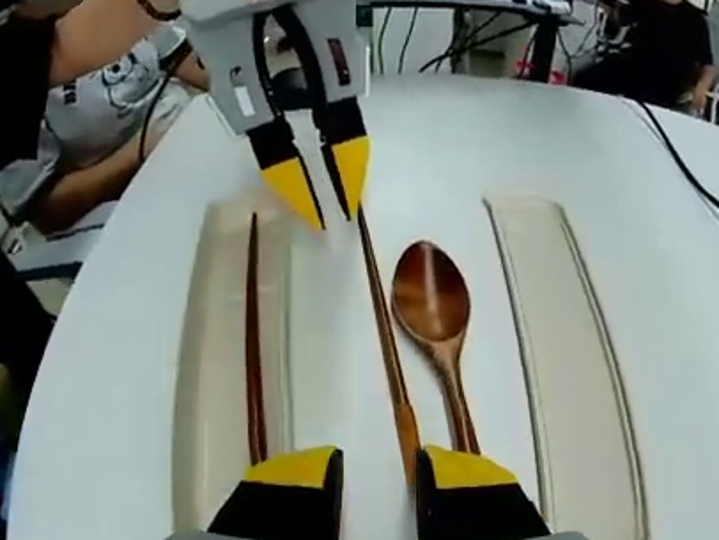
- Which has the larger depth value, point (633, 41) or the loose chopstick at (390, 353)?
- point (633, 41)
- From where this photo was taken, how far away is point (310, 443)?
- 15.3 centimetres
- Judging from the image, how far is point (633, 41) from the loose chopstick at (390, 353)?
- 201.1 centimetres
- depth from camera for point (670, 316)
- 17.7 centimetres
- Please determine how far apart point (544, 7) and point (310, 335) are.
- 39.2 centimetres
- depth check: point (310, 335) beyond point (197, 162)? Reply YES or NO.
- NO
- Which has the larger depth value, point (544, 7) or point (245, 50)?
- point (544, 7)
